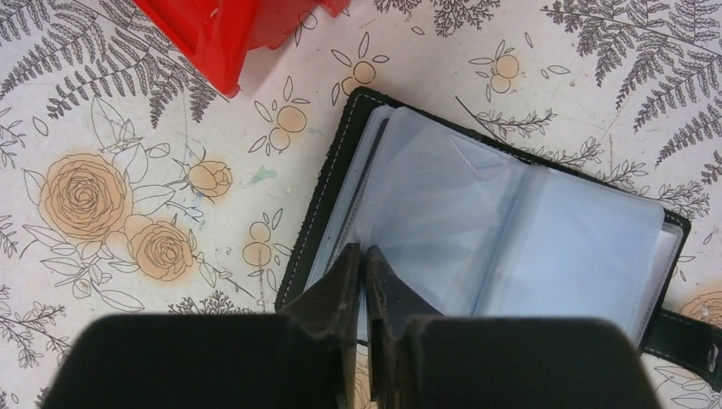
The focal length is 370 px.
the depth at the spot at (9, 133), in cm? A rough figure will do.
16 centimeters

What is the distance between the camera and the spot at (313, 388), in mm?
48 millimeters

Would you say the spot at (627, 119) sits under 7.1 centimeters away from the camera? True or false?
false

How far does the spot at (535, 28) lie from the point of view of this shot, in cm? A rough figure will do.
15 centimeters

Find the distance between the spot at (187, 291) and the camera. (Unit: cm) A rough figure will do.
17 centimeters

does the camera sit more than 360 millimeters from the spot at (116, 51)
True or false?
false

